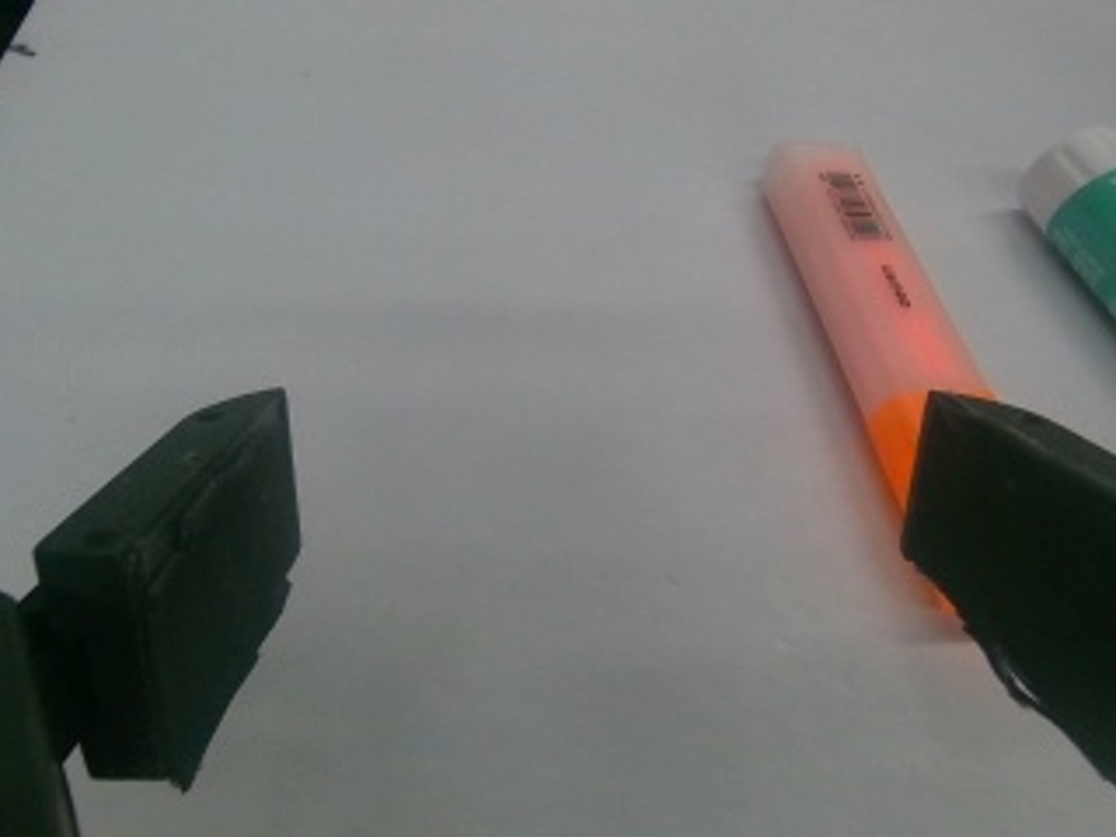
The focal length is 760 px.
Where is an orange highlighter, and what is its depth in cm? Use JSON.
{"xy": [884, 322], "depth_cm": 15.4}
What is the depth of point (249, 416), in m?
0.084
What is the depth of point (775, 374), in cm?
16.3
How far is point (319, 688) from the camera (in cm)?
12.0
